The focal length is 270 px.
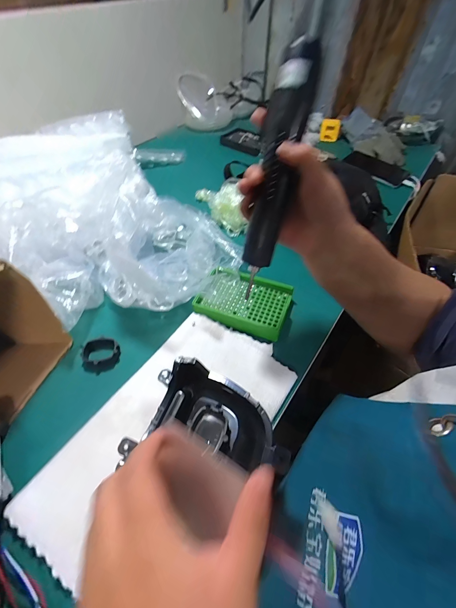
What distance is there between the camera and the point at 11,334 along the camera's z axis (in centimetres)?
38.0

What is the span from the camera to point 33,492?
27.8 cm

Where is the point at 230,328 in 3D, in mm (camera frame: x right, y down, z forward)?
(3, 38, 407)

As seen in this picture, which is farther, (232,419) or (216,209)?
(216,209)

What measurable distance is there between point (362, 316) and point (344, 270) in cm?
7.6

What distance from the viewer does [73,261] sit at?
1.372 feet

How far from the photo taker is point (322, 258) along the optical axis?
0.292 metres

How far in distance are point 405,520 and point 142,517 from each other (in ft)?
0.672

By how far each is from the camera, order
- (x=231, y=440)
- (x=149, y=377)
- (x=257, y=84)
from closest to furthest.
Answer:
1. (x=231, y=440)
2. (x=149, y=377)
3. (x=257, y=84)

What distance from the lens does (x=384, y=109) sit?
940 millimetres

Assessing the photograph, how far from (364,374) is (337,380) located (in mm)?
67

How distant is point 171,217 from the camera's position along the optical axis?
1.660ft

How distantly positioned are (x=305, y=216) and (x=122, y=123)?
0.483m

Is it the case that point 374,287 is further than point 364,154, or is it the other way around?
point 364,154

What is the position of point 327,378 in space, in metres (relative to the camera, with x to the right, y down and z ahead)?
(0.262, 0.196, 0.708)

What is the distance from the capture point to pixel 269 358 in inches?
14.46

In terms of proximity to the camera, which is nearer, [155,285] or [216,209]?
[155,285]

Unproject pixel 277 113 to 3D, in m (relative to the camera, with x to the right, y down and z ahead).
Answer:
(0.047, -0.179, 0.254)

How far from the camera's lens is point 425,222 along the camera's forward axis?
78.1 cm

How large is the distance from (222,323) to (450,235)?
83.3cm

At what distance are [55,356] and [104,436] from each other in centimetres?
14.7

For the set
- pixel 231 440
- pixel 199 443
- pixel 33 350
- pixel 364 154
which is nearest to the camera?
pixel 199 443

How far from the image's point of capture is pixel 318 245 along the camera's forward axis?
0.926ft
